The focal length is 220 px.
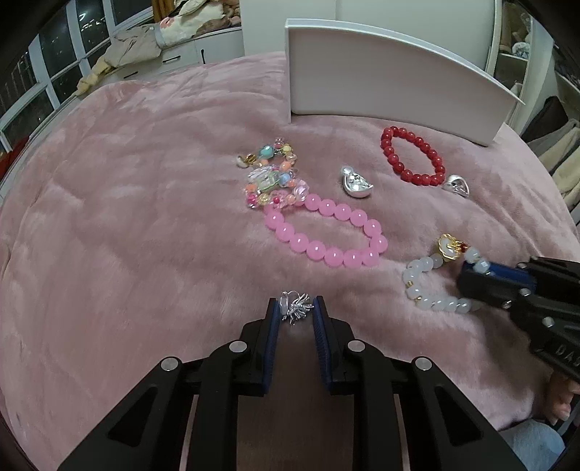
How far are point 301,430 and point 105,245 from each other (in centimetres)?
18.8

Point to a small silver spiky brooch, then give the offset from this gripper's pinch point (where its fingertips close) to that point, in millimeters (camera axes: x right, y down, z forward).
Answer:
[295, 310], offset (2, -3, -17)

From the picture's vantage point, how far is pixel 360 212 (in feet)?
0.481

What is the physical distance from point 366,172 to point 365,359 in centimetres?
14.1

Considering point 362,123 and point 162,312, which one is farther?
point 362,123

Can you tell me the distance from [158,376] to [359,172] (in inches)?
7.05

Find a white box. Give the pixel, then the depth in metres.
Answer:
[381,80], 0.150 metres

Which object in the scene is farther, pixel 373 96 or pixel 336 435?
pixel 373 96

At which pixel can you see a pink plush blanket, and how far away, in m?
(127,217), 0.146 m

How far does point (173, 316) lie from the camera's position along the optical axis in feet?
0.364

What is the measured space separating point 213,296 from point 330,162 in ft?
0.435

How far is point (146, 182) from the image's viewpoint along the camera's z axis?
0.164 m

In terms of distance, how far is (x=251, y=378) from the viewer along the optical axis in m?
0.067

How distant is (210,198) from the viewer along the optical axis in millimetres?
154

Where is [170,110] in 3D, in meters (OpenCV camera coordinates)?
(-0.166, -0.190, 0.226)

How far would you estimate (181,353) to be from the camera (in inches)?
3.95

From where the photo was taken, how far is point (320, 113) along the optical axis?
19.5 centimetres

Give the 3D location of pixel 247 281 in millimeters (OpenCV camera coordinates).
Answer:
(-26, 18, 123)

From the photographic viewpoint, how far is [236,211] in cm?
14.8

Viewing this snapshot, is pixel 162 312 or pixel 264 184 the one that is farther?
pixel 264 184

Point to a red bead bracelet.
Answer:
(410, 156)

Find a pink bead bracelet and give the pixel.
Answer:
[326, 236]

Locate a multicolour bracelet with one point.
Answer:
[272, 178]
